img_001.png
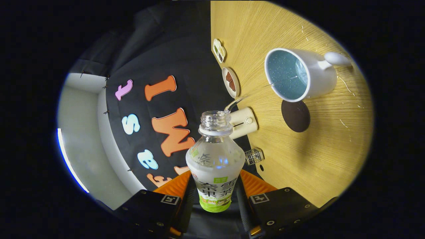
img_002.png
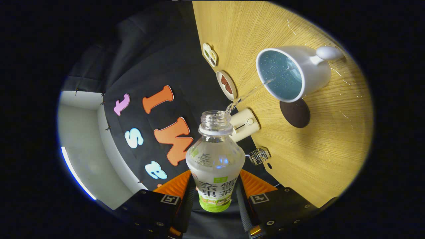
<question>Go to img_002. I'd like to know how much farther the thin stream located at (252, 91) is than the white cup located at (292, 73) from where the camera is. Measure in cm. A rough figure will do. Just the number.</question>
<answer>24</answer>
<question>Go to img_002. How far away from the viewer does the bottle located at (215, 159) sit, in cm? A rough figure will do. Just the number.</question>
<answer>9</answer>
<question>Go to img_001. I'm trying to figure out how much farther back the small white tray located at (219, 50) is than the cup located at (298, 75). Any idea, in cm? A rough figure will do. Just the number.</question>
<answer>34</answer>
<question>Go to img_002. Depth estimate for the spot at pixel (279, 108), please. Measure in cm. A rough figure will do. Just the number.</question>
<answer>28</answer>
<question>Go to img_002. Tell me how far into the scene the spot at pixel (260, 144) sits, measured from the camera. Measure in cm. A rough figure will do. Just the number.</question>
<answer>57</answer>
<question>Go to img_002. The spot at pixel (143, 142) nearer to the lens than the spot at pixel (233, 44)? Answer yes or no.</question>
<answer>No.</answer>
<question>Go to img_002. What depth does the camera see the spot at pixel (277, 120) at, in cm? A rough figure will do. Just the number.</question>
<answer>31</answer>
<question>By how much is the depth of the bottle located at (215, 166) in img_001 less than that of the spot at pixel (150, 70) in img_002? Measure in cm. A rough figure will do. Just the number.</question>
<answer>68</answer>
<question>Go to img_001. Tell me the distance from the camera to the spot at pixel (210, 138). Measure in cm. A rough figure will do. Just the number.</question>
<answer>10</answer>
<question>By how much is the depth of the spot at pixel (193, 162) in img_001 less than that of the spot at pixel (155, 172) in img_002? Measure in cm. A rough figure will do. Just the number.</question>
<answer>73</answer>
